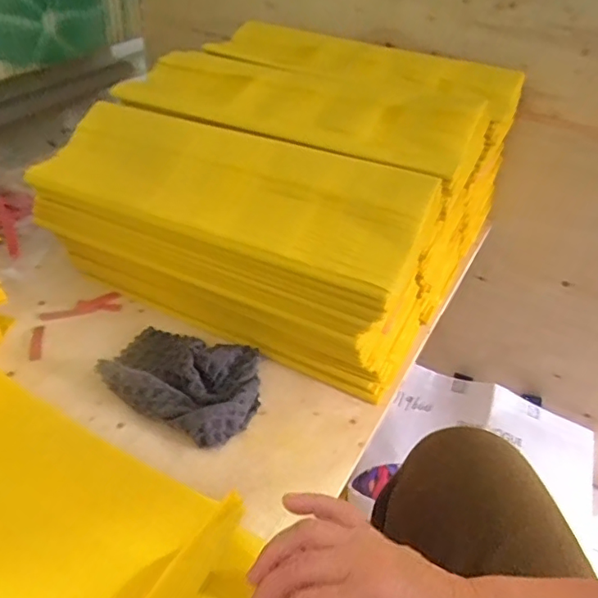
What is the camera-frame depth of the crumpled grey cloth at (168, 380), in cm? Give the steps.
Opposite edges: (96, 369), (260, 403)
Physical size across the line of sight ≈ 15.1 cm
Size in the image = sqrt((260 - 96)^2 + (403 - 369)^2) = 167 px
Focal length ≈ 550 px
Depth = focal length * physical size / size in the image = 550 * 15.1 / 167 = 49.7 cm
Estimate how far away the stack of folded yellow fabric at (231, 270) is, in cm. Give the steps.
Opposite edges: (24, 178), (418, 270)
Physical size across the line of sight ≈ 39.3 cm
Size in the image = sqrt((418 - 24)^2 + (270 - 178)^2) = 405 px
Depth = focal length * physical size / size in the image = 550 * 39.3 / 405 = 53.4 cm
